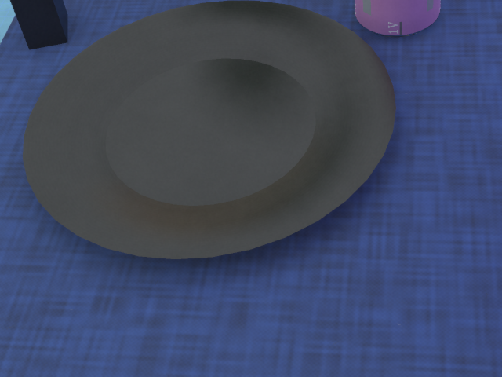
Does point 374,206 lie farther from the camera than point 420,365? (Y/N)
Y
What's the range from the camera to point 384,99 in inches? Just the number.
23.8
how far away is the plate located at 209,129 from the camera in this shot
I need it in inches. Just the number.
24.6
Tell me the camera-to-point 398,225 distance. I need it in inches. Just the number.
21.6
